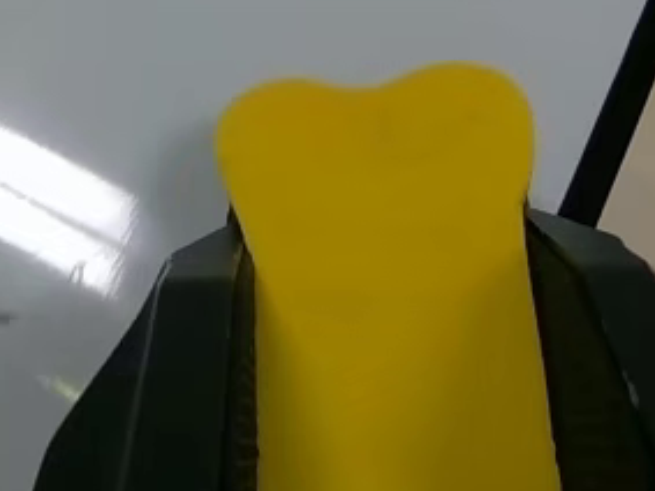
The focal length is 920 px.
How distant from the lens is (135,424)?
0.218 feet

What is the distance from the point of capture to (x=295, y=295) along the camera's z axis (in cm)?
9.1

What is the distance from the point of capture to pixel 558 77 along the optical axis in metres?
0.116

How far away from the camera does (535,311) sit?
9.1cm

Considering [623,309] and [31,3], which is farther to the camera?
[31,3]

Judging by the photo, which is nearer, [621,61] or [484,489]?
[484,489]

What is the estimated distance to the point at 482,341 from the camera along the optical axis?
8.9cm

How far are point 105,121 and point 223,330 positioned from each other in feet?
0.156

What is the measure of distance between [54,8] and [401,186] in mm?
54

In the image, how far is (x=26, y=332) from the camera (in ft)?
0.344

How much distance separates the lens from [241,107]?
98 mm

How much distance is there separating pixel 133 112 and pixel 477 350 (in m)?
0.053

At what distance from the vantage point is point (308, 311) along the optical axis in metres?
0.090

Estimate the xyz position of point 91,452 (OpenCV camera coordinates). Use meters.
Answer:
(-0.017, 0.015, 0.066)

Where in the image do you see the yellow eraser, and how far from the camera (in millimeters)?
[394, 383], 88 millimeters

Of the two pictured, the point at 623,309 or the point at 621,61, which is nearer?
the point at 623,309

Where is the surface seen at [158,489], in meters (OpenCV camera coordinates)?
(-0.012, 0.017, 0.063)

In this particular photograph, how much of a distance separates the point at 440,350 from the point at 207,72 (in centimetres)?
4.9
